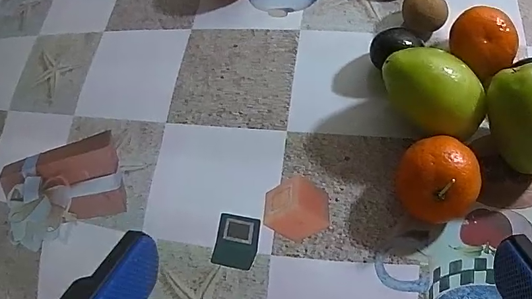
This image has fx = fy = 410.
### Dragging the small orange near <482, 36> to the right in the image: away from the centre or toward the centre?
Options: away from the centre | toward the centre
away from the centre

### With a gradient filter shading the lower part of the frame, which of the green fruit near <431, 87> or the small orange near <482, 36> receives heavier shading?
Options: the green fruit | the small orange
the green fruit

### If this photo were printed across a two-page spread, which page would the green fruit near <431, 87> be on, right or left?
Options: right | left
right

